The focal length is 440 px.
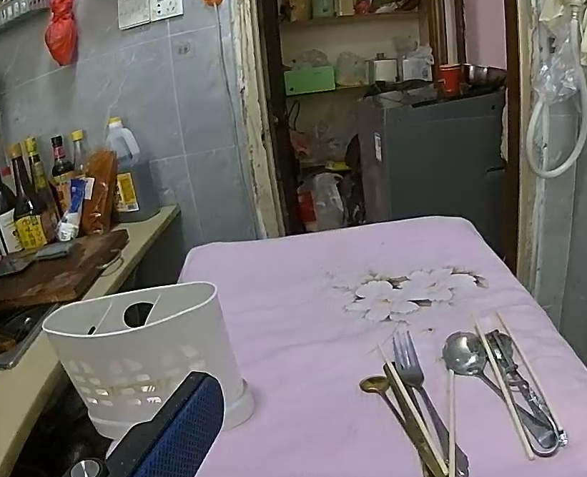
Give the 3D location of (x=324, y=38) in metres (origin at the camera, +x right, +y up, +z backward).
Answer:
(0.118, 1.056, -2.174)

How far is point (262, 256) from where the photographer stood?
28.25 inches

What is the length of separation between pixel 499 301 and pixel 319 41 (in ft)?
6.68

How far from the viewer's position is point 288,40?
2.18m

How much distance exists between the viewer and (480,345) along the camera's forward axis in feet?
1.32

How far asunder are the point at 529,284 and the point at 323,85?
140.2 centimetres

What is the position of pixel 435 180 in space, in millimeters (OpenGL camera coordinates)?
(476, 199, -1424)

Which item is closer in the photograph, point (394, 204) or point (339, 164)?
point (394, 204)

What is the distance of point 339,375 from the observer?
0.43 m

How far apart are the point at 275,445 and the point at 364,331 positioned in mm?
186

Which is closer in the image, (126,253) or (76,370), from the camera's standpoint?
(76,370)

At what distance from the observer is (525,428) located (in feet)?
1.01

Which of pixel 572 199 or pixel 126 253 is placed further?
pixel 572 199

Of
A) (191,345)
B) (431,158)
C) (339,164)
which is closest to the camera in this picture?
(191,345)

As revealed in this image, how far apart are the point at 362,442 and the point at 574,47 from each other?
2.987 ft

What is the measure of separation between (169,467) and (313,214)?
195.0cm

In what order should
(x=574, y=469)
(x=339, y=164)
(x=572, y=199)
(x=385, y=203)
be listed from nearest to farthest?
(x=574, y=469), (x=572, y=199), (x=385, y=203), (x=339, y=164)

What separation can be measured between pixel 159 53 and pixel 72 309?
764 mm

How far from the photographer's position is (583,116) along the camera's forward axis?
0.84 metres

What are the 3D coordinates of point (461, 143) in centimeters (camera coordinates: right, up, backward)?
(55.5, 32.7, -138.0)

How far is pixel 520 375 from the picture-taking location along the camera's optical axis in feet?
1.19

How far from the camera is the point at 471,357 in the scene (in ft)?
1.28

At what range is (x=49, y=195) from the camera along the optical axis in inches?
39.74
